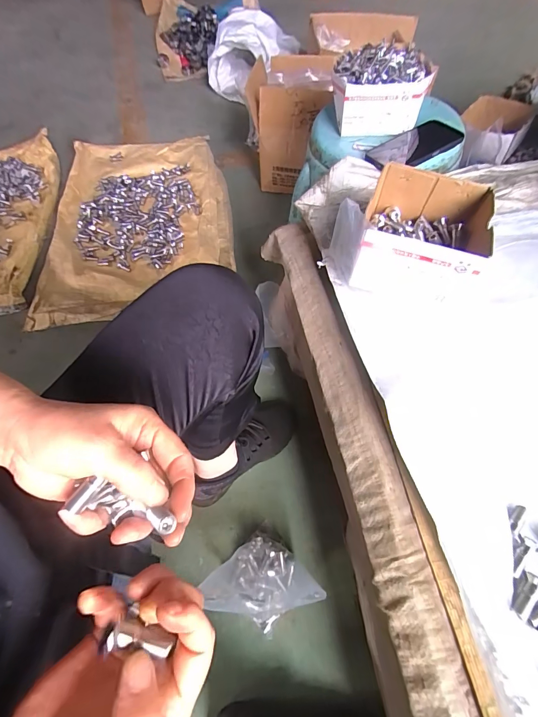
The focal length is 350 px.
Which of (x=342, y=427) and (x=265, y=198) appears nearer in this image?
(x=342, y=427)

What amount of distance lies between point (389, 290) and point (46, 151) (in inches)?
54.67

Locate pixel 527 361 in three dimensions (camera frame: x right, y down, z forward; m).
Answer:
(0.278, 0.003, 0.374)

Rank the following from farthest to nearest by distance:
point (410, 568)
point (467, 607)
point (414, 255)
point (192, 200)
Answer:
1. point (192, 200)
2. point (414, 255)
3. point (410, 568)
4. point (467, 607)

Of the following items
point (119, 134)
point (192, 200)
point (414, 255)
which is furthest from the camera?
point (119, 134)

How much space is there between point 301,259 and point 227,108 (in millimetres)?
1314

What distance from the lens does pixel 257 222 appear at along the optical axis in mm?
1083

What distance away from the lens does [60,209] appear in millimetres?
1074

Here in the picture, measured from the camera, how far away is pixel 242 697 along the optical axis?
497 millimetres

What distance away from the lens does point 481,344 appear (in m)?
0.380

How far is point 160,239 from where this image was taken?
99.9 centimetres

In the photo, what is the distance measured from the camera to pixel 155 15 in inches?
77.33

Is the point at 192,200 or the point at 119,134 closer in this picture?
the point at 192,200

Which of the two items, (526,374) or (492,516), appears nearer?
(492,516)

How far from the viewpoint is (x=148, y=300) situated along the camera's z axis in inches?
13.13

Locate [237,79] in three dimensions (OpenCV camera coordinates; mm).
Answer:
(-121, -1070, 1336)

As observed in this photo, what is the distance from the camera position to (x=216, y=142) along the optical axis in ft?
4.382

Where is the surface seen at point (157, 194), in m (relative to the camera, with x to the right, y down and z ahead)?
(-0.357, -0.527, 1.121)

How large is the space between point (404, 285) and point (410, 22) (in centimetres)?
113.3

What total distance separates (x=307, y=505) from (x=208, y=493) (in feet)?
0.586

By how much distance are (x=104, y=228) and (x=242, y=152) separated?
1.840ft

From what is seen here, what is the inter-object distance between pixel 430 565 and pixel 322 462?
349 millimetres

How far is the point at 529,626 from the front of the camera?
274 mm
